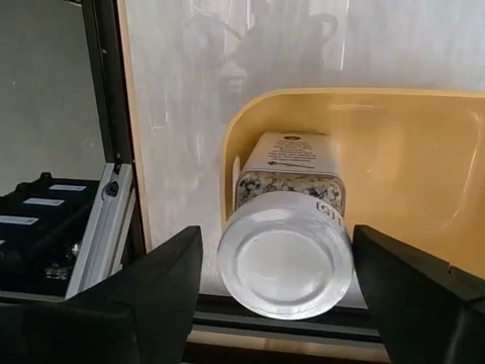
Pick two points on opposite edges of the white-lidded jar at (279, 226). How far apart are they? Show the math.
Actual size ≈ 3.9 cm
Edges: (225, 226), (344, 226)
Size in pixels = 344 − 225 = 119 px
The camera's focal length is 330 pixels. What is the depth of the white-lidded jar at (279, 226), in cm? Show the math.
Depth = focal length × actual size / size in pixels = 330 × 3.9 / 119 = 10.8 cm
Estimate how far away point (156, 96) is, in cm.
20.8
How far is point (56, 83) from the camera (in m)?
0.682
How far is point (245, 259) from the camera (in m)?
0.111
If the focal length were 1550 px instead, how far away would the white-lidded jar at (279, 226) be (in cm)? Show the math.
Depth = focal length × actual size / size in pixels = 1550 × 3.9 / 119 = 50.8 cm
